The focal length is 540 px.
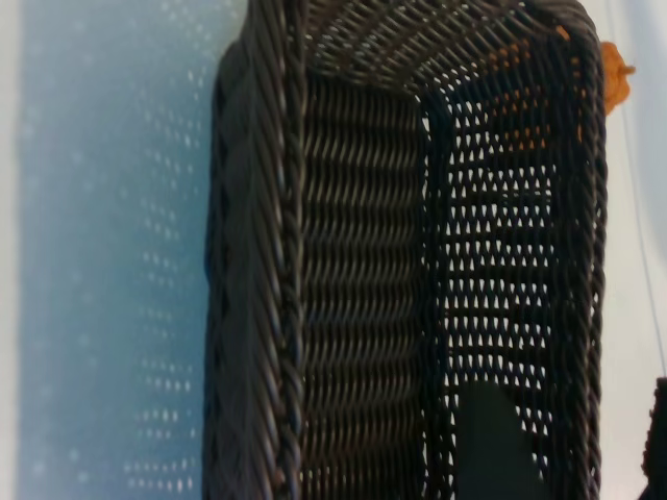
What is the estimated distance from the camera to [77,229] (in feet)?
0.62

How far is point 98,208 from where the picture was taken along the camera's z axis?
0.634 feet

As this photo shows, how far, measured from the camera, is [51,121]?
7.27 inches

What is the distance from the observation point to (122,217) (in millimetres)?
198

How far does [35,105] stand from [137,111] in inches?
1.31

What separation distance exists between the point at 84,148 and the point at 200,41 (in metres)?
0.07

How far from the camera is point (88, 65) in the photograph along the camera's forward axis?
192 millimetres

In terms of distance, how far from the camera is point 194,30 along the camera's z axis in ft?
0.72

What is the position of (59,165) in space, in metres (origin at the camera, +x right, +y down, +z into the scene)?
(-0.096, -0.024, 0.186)

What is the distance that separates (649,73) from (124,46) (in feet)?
1.35

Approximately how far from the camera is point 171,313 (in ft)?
0.68

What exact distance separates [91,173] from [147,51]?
5.2 centimetres

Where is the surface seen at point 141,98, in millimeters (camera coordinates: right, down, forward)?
(-75, -52, 204)

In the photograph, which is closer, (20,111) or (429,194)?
(20,111)

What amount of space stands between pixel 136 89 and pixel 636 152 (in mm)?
381

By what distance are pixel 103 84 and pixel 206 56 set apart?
44 millimetres

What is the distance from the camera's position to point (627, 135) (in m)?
0.43

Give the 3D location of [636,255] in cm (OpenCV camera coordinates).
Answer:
(24.1, 1.6, 44.5)

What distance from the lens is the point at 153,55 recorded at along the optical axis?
0.21 metres
